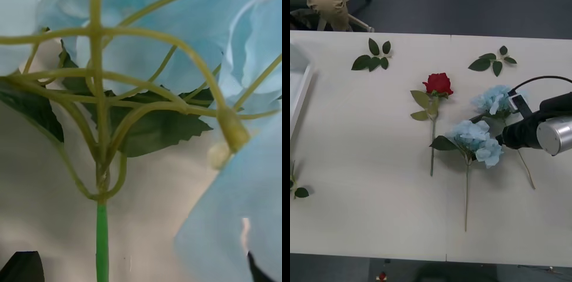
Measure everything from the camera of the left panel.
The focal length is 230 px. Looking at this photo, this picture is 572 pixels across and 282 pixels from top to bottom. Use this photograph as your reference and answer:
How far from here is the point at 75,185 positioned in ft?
0.36

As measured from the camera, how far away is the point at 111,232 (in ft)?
0.36

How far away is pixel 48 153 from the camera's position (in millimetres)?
110

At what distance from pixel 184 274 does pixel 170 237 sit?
0.76 inches

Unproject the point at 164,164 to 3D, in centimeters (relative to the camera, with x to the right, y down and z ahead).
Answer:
(1.1, 1.1, 11.0)

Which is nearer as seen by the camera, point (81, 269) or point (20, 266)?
point (20, 266)

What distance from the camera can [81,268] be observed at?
11.0 cm

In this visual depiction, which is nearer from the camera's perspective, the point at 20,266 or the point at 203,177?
the point at 20,266

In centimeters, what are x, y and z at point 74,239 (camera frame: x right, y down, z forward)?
(-3.2, 4.7, 11.0)

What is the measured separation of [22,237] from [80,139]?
5.6 cm

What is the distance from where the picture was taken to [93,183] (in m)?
0.11

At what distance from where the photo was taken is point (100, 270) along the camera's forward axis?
11.0 cm

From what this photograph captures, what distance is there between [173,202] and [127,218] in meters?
0.02

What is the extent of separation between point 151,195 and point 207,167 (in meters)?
0.03

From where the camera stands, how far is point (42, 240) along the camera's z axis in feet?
0.36

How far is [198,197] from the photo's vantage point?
0.362 ft

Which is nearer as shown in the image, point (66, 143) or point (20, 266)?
point (20, 266)

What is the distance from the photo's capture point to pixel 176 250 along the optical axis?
11.0 cm

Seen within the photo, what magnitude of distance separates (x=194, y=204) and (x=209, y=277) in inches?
1.41

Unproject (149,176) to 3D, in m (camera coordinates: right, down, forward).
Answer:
(0.004, 0.017, 0.110)
